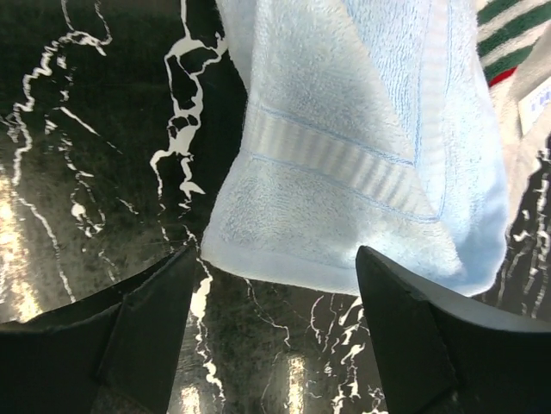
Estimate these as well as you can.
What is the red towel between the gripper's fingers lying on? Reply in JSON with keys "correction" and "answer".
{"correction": "The towel is light blue, not red.", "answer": "a dark surface with white veins"}
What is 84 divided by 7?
84 divided by 7 is 12.
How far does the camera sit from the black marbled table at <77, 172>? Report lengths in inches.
6.5
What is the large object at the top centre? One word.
Towel
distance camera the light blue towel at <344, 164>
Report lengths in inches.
5.6
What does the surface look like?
It is a shiny, black, marble-like surface with white veins.
